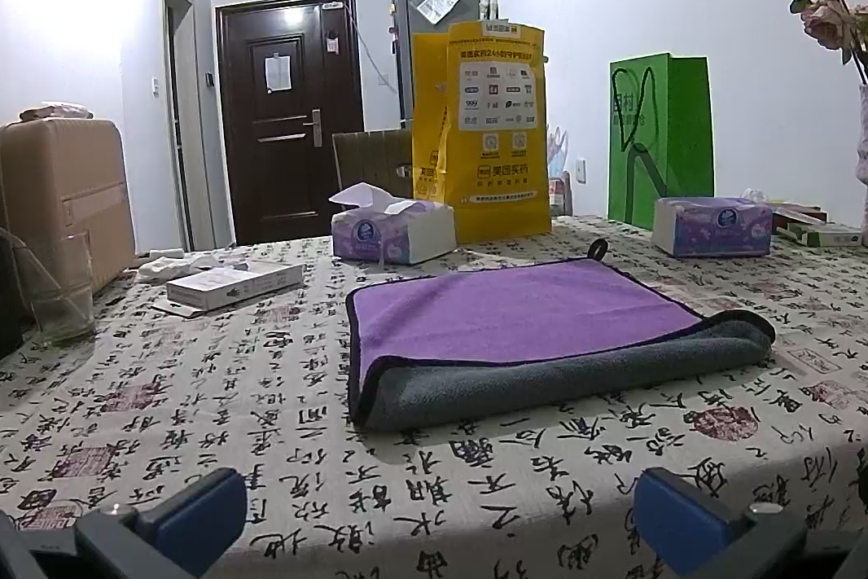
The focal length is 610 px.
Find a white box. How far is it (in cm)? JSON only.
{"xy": [248, 278], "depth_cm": 63.9}
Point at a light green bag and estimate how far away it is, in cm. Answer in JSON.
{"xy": [659, 109], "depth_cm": 82.2}
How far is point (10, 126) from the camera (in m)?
0.528
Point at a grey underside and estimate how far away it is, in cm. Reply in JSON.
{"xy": [415, 396], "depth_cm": 34.4}
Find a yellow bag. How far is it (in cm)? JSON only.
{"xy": [479, 76], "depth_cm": 76.5}
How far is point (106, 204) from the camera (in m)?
0.728
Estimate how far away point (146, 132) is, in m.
3.028
